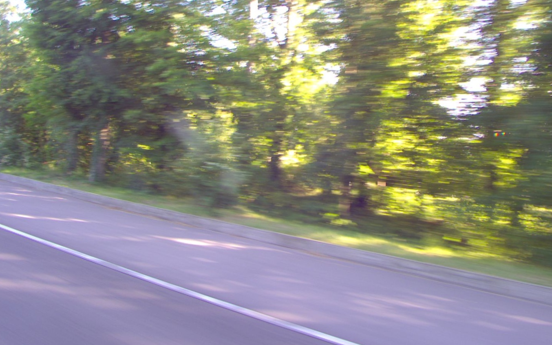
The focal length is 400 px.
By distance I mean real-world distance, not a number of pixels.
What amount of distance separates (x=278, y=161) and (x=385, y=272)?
1739 centimetres

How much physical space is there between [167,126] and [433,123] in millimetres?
11136

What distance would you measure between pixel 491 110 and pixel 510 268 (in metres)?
3.74

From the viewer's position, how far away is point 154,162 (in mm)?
16223

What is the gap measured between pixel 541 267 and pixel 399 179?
1282 centimetres

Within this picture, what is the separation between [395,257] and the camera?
8599 mm

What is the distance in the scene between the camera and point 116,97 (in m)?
17.3

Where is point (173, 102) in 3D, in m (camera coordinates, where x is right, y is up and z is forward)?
(-4.18, 2.74, 16.47)

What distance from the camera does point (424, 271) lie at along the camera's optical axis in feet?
27.2

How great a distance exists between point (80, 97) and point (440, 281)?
14.3 meters

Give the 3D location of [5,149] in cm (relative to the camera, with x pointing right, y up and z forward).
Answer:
(-1391, 116, 2077)

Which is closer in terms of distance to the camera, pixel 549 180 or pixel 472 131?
pixel 549 180

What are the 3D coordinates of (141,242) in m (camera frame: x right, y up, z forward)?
(-2.78, -1.40, 8.30)

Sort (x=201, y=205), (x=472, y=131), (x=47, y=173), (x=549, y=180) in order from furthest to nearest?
1. (x=47, y=173)
2. (x=201, y=205)
3. (x=472, y=131)
4. (x=549, y=180)

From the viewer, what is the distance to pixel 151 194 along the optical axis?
16.6 meters

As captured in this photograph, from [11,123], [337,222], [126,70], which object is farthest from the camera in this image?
[11,123]

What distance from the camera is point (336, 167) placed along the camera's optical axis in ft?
45.3

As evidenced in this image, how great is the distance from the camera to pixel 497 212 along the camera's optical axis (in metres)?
9.62

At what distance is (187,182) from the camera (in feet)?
49.1

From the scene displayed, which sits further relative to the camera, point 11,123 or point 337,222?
point 11,123

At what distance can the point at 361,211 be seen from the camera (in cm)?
1712

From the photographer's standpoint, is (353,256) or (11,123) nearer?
(353,256)

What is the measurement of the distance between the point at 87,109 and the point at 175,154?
13.6 ft
